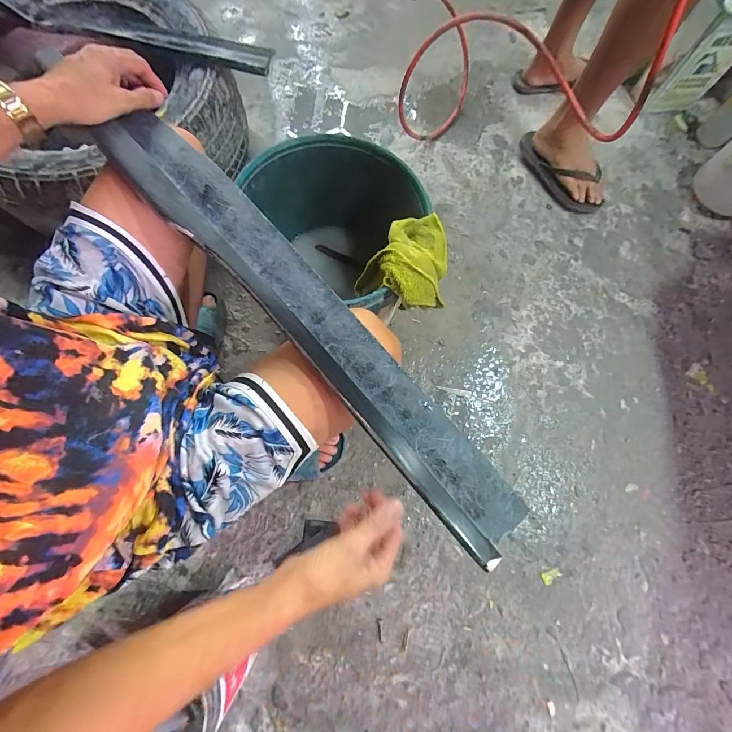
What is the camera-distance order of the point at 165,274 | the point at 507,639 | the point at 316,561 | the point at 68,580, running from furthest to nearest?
the point at 507,639
the point at 165,274
the point at 316,561
the point at 68,580

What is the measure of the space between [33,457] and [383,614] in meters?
0.646

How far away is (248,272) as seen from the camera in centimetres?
38.1

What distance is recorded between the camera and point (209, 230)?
382mm

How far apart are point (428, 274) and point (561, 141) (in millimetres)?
777

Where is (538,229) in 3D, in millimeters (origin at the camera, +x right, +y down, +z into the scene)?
(454, -360, 925)

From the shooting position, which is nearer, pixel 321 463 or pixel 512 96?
pixel 321 463

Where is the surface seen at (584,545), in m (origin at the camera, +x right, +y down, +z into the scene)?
(0.445, 0.366, 0.717)

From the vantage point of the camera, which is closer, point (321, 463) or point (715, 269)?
point (321, 463)

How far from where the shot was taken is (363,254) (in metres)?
0.764

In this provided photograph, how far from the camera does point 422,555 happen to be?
700 millimetres

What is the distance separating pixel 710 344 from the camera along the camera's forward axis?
85.9 centimetres

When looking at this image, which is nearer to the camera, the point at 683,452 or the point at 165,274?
the point at 165,274

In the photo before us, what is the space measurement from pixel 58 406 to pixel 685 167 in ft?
4.863

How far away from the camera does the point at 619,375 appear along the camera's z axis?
0.822 m

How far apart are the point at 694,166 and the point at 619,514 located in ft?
3.256

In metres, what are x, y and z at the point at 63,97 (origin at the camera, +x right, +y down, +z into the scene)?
(-0.321, -0.285, 0.374)

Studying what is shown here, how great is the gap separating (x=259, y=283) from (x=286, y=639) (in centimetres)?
65.0

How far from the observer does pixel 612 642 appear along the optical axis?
0.675 meters

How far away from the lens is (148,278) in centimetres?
47.2

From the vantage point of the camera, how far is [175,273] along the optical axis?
1.665ft

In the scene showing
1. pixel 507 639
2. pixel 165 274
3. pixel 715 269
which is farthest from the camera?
pixel 715 269

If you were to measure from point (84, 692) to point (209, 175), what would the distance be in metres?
0.496
